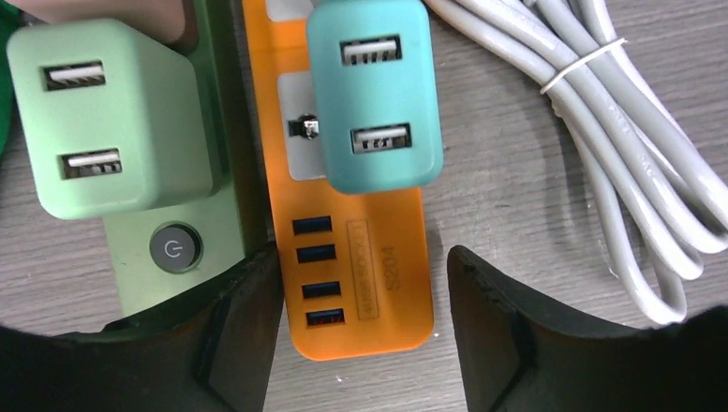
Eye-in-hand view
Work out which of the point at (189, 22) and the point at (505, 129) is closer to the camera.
the point at (189, 22)

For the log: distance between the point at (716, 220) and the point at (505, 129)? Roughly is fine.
77 mm

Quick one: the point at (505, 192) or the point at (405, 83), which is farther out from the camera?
the point at (505, 192)

